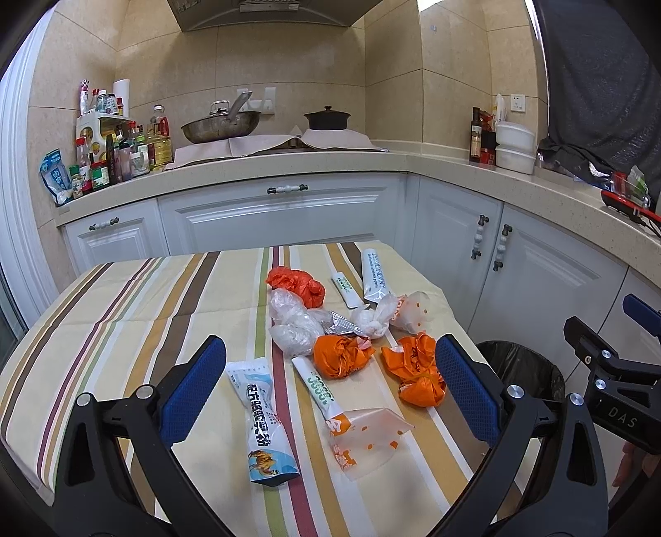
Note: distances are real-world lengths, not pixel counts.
spatial distance point (127, 218) to point (403, 137)	106 cm
point (210, 367) camera range	10 cm
point (193, 281) camera distance	40 cm
sensor-to-point (403, 137) distance	95 cm
point-to-point distance point (547, 245)–point (549, 292)	10 cm
